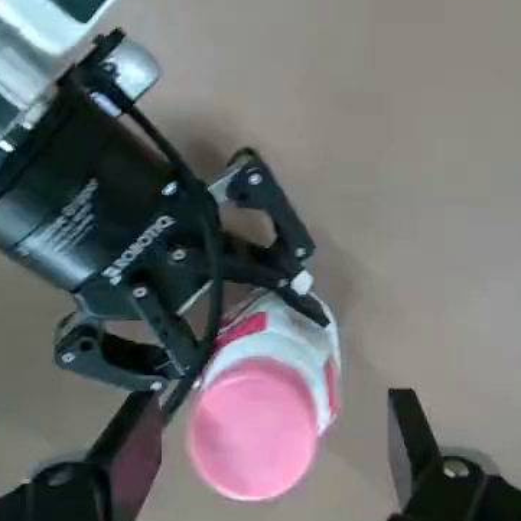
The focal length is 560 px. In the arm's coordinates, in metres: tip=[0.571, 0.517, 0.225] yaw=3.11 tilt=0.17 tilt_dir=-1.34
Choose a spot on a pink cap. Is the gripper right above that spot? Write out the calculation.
Pink cap: pixel (256, 427)
Where the gripper would land: (277, 406)
Offset right in the picture ~ -0.005 m
Offset up in the picture ~ -0.004 m
Picture right, in the arm's axes = (cos(yaw), sin(yaw)) = (cos(3.11), sin(3.11)) = (-1.000, 0.032)
Picture up, in the arm's axes = (-sin(yaw), cos(yaw)) = (-0.032, -1.000)
Move = offset right * picture right + offset up * picture up = -0.005 * (-1.000, 0.032) + (-0.004) * (-0.032, -1.000) = (0.005, 0.004) m
New position = tip + move = (0.571, 0.517) + (0.005, 0.004) = (0.576, 0.521) m
Length of the move = sqrt(0.005**2 + 0.004**2) = 0.006 m
Lined up (within 0.02 m)? 0.006 < 0.02, so yes
